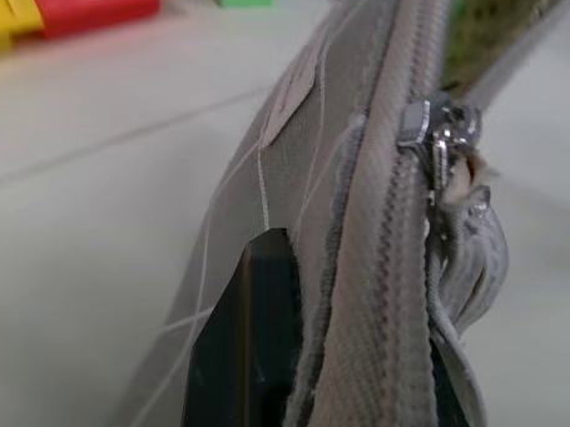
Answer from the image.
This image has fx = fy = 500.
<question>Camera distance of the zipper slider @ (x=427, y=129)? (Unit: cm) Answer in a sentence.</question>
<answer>The camera sees the zipper slider @ (x=427, y=129) at a depth of 7.0 cm.</answer>
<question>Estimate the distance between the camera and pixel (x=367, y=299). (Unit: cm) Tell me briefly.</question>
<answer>The image puts pixel (x=367, y=299) at a depth of 6.1 cm.</answer>
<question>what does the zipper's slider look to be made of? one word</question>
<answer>Metal</answer>
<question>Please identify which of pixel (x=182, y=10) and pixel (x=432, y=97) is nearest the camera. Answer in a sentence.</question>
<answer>Of pixel (x=182, y=10) and pixel (x=432, y=97), the lower depth value goes to pixel (x=432, y=97).</answer>
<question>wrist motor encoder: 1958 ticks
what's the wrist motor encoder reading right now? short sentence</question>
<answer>The wrist motor encoder reads 1958 ticks.</answer>
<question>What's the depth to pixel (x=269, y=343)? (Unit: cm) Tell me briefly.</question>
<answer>The depth at pixel (x=269, y=343) is 6.4 cm.</answer>
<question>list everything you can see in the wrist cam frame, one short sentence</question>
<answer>A grey zippered fabric item, dark gripper fingers, a pale surface, and some blurry red, yellow and green objects.</answer>
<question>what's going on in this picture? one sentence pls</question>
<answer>A dark gripper is at a grey fabric item with a zipper, above a pale surface with a few blurry colourful objects in the background.</answer>
